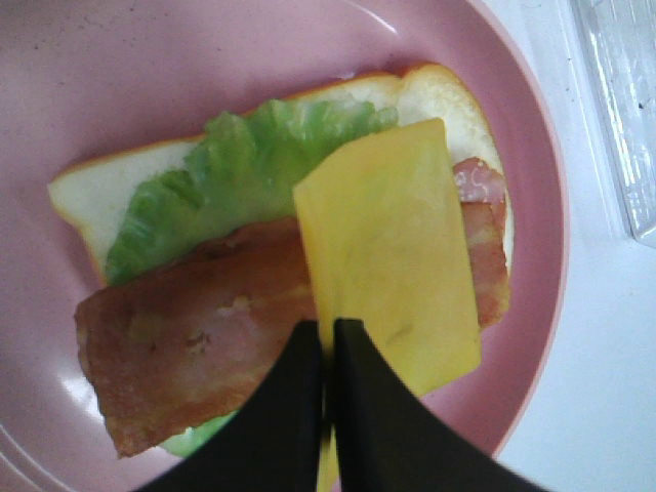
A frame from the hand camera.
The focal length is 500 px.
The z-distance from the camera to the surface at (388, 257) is 14.0 centimetres.
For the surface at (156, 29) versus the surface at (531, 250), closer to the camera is the surface at (156, 29).
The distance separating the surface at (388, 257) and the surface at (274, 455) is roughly 8.0 centimetres.
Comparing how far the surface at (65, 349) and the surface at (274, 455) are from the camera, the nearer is the surface at (274, 455).
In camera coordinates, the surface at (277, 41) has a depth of 15.9 centimetres.
